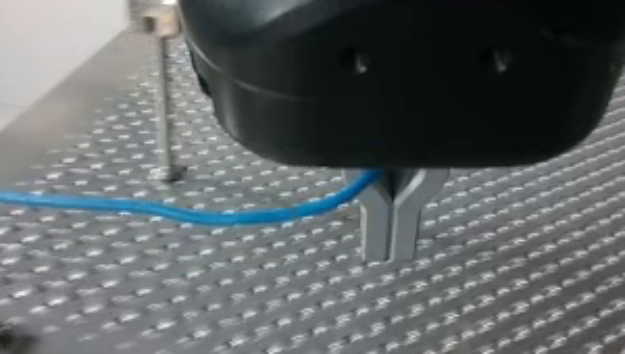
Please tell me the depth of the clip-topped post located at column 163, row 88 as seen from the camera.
40.5 centimeters.

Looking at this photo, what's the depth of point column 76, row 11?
152.9 centimeters.

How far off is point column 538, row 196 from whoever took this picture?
45.7 centimeters.

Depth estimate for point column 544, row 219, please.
43.4 centimeters.

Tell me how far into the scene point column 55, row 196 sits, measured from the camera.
41.5 centimeters.

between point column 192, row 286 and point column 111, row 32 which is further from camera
Point column 111, row 32.

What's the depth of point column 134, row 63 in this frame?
57.5 centimeters.

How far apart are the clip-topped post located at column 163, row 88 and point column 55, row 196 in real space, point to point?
9.9 centimeters.

